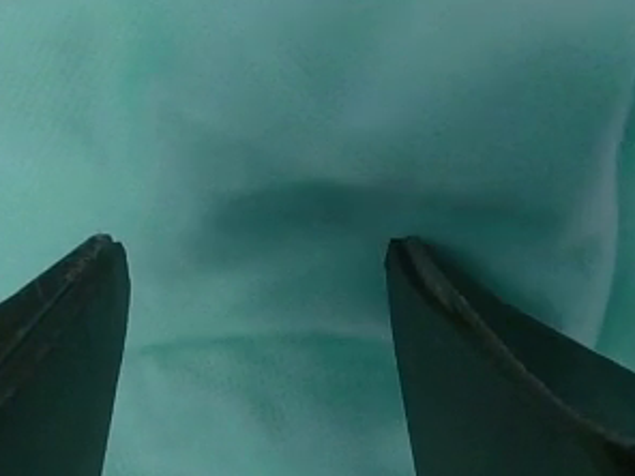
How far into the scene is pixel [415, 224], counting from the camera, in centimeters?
15.3 cm or so.
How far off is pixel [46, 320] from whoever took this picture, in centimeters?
It's 10.3 cm away.
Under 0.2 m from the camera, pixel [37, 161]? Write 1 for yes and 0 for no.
1
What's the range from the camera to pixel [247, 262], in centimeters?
It's 16.5 cm away.
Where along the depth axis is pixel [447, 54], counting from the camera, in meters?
0.140 m or so.
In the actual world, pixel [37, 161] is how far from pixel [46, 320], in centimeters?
About 7.7 cm, straight-line.
